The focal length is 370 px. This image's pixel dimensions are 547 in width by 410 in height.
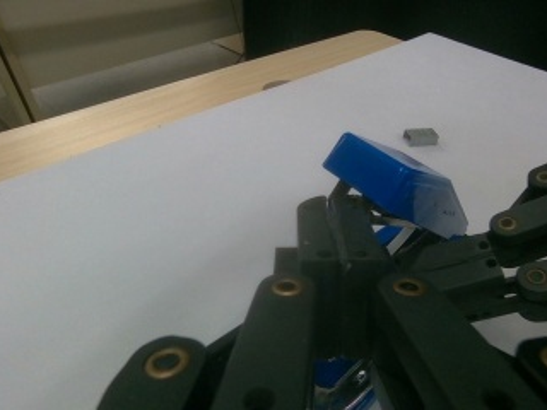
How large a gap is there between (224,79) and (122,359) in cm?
31.2

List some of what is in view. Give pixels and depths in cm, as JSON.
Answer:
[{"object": "blue stapler", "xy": [394, 181], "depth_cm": 10.2}]

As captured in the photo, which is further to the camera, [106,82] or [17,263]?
[106,82]

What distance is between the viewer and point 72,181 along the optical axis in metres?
0.234

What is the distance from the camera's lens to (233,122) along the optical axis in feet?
0.962

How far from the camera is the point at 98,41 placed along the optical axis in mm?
1265

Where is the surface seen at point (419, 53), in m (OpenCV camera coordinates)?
(0.170, -0.176, 0.421)

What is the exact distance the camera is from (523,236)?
111 millimetres

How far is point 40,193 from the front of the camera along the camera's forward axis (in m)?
0.225

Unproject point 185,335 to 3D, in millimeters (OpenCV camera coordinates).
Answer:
(-38, 57, 163)

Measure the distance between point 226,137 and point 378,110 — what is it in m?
0.138

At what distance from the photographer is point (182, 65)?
148.2 centimetres

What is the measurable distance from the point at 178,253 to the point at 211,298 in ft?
0.109

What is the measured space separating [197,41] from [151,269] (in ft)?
5.012

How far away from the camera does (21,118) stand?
3.993 feet

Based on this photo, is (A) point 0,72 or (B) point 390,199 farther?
(A) point 0,72

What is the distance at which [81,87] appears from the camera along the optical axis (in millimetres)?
1287

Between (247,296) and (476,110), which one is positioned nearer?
(247,296)
